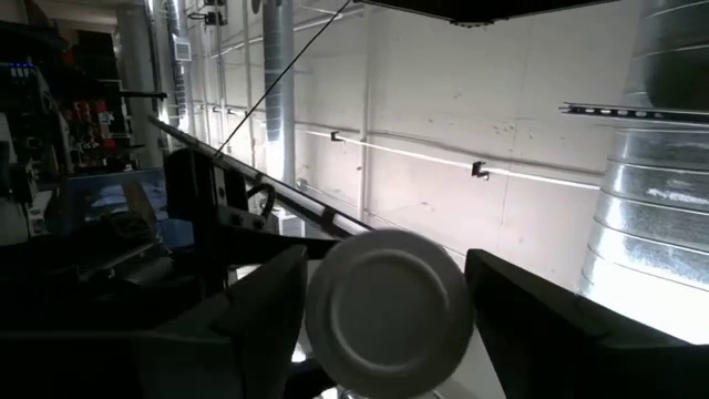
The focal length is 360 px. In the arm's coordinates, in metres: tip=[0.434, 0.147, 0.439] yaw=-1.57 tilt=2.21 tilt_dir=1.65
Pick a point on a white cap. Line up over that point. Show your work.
White cap: at (387, 310)
Going straight down, the gripper lands at: (327, 284)
Error right in the picture ≈ 0.014 m
Error up in the picture ≈ 0.004 m
Picture right, in the arm's axes = (cos(yaw), sin(yaw)) = (cos(-1.57), sin(-1.57)) = (0.001, -1.000)
Picture up, in the arm's axes = (-sin(yaw), cos(yaw)) = (1.000, 0.001)
Move = error right × picture right + error up × picture up = 0.014 × (0.001, -1.000) + 0.004 × (1.000, 0.001) = (0.004, -0.014) m
New position = tip + move = (0.434, 0.147) + (0.004, -0.014) = (0.438, 0.133) m
Length of the move = √(0.004² + (-0.014)²) = 0.015 m
Lined up before the move (within 0.02 m)? 0.015 < 0.02, so yes
